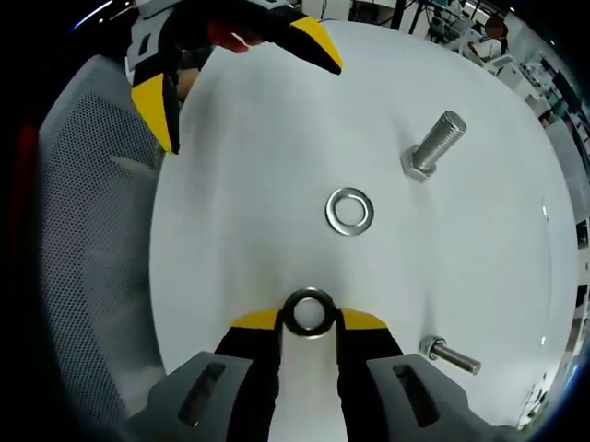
more distant of the spot at pixel (277,101) / the washer at pixel (306,313): The spot at pixel (277,101)
the spot at pixel (297,64) compared to the spot at pixel (297,189), nearer: The spot at pixel (297,189)
viewer distance to the spot at pixel (422,160): 12.5 cm
distance camera to the spot at pixel (230,209): 14.0 cm
